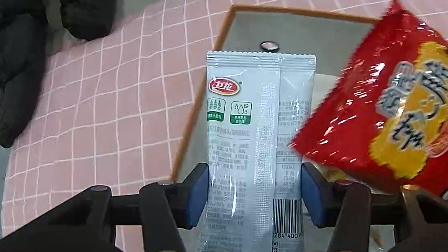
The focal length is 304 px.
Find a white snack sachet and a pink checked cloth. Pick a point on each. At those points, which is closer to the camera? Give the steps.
White snack sachet: at (256, 127), depth ≈ 15.7 cm
Pink checked cloth: at (101, 111), depth ≈ 38.8 cm
Depths: 15.7 < 38.8
Closer to the camera: white snack sachet
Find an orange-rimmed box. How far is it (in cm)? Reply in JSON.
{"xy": [222, 37], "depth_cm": 28.5}
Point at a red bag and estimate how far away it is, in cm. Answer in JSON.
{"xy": [419, 119], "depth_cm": 14.6}
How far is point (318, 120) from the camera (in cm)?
15.2
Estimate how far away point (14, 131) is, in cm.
38.7
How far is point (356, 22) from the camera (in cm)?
28.3
